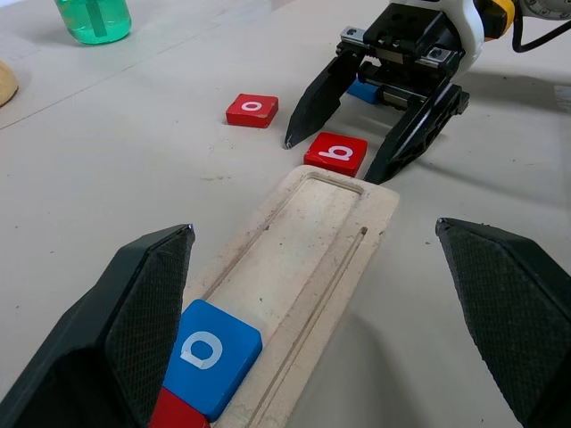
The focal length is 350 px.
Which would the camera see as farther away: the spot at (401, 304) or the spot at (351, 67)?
The spot at (351, 67).
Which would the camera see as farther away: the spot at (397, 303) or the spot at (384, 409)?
The spot at (397, 303).
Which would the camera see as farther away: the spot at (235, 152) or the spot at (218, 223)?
The spot at (235, 152).
